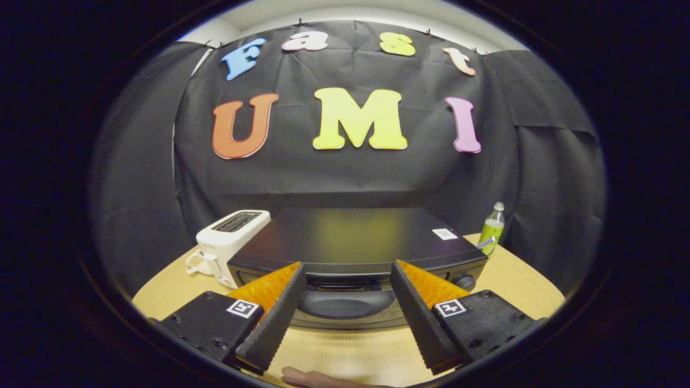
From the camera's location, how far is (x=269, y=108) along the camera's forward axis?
587 millimetres

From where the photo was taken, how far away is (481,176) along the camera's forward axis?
627mm

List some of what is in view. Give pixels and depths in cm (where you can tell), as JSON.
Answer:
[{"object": "control knob", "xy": [464, 281], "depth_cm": 15.5}, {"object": "white pop-up toaster", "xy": [228, 243], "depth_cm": 26.9}, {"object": "round wooden desk", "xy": [518, 280]}, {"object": "small white sticker", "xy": [444, 234], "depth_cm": 23.2}, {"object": "green bottle", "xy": [492, 229], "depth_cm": 32.1}, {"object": "toaster oven", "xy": [356, 243], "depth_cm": 22.2}]

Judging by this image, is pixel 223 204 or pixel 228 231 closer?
pixel 228 231

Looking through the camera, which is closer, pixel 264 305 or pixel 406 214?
pixel 264 305

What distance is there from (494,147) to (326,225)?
0.899m

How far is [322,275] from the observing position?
0.521 ft

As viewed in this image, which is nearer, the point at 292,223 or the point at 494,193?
the point at 292,223

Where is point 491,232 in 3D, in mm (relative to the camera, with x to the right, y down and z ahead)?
(368, 106, 324)

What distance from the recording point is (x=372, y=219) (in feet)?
1.005

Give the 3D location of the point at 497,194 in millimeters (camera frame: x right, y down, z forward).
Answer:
(741, -10, 629)

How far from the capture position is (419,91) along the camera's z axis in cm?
61.5

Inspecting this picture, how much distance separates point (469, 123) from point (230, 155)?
103.2cm

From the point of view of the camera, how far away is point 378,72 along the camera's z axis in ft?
1.997

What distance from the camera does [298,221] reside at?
0.293m

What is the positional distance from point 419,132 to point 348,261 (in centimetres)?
63.4

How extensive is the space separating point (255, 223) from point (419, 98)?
80.0 cm

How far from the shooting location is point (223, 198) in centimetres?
60.4
